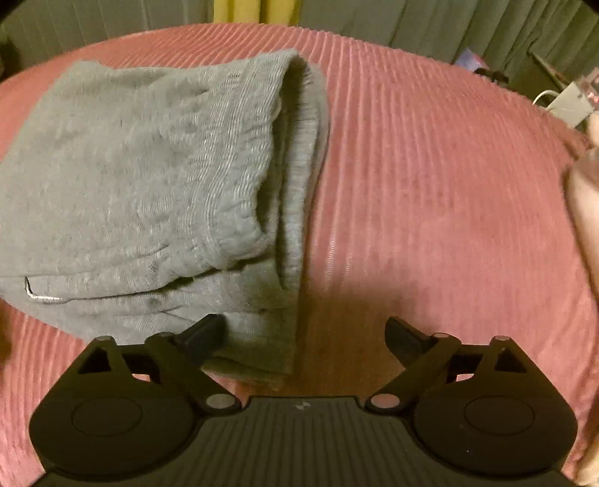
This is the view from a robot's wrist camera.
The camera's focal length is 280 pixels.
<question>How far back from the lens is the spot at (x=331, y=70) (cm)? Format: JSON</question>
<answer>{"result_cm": 26.4}</answer>
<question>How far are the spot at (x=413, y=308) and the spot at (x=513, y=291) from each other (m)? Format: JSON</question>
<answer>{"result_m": 0.110}</answer>
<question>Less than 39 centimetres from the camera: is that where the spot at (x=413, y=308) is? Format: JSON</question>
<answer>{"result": true}</answer>
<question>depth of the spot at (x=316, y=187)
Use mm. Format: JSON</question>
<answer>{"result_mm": 198}</answer>
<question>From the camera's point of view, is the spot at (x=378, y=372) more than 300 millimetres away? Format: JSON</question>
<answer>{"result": false}</answer>
